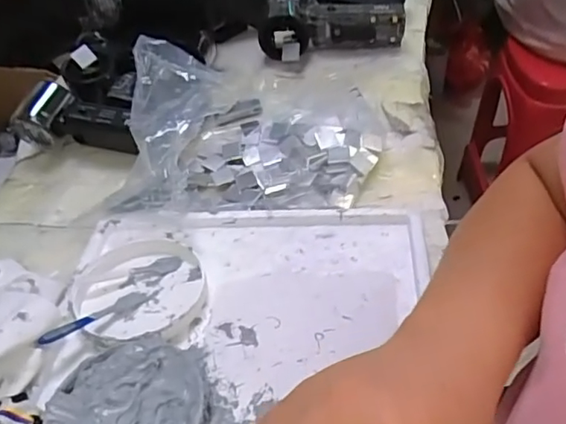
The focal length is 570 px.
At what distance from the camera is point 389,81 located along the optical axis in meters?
0.619

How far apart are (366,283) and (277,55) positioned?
1.125 ft

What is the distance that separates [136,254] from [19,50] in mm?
741

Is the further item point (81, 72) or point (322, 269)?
point (81, 72)

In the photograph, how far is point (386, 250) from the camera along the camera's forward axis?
448 millimetres

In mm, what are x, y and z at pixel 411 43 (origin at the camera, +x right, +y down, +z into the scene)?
(153, -200, 675)

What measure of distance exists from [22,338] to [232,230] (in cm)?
17.9

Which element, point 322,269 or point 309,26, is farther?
point 309,26

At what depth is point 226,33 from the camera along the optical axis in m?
0.702

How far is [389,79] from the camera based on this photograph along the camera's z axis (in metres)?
0.622

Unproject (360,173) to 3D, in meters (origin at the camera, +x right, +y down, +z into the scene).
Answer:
(0.072, -0.036, 0.528)

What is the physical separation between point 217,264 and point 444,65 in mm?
1446

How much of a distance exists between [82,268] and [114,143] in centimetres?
17.8

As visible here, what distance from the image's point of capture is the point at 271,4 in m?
0.673

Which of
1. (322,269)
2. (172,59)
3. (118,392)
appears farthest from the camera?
(172,59)

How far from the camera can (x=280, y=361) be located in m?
0.379

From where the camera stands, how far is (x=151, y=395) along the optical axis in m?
0.366

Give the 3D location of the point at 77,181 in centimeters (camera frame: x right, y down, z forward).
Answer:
(-21.1, -3.1, 58.1)

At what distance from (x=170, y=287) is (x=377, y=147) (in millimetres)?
242

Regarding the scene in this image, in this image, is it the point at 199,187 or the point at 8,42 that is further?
the point at 8,42

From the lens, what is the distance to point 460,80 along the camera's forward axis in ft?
5.683

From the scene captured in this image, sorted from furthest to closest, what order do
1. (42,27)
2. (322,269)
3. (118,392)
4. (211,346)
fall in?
(42,27) > (322,269) > (211,346) > (118,392)

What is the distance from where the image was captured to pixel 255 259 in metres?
0.453
